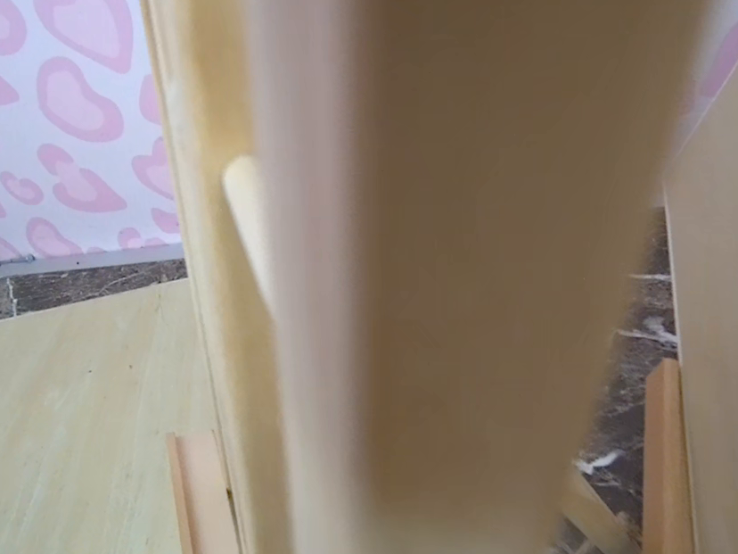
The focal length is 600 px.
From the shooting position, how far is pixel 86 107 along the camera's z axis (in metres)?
0.48

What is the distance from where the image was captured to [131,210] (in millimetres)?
554

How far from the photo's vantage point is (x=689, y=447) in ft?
0.81

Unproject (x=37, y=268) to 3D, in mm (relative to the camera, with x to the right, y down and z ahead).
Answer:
(-340, -8, 606)

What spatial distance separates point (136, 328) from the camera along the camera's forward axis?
18.61 inches

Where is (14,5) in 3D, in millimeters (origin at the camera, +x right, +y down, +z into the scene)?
(-255, -181, 426)

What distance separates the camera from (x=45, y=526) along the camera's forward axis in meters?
0.37

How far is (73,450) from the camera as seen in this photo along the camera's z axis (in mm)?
407

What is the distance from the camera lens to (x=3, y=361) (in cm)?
49.4

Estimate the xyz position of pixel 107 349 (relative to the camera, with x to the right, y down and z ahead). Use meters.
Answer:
(-0.207, 0.053, 0.467)

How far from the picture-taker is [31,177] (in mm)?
546

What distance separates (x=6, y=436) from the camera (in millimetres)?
437
